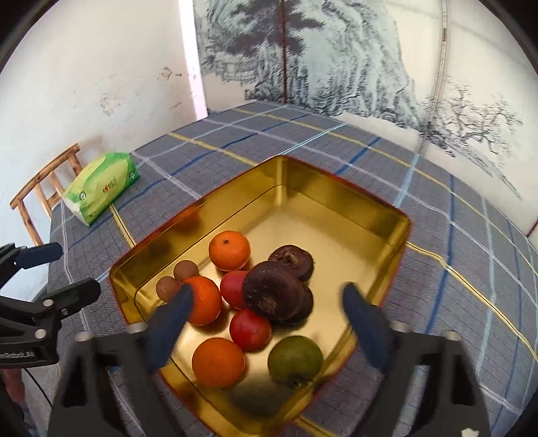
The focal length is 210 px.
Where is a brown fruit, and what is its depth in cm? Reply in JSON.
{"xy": [273, 291], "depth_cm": 12.4}
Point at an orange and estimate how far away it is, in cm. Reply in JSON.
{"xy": [219, 361], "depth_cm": 11.1}
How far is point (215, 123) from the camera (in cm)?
47.9
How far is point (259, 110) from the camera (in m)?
0.54
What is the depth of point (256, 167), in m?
0.23
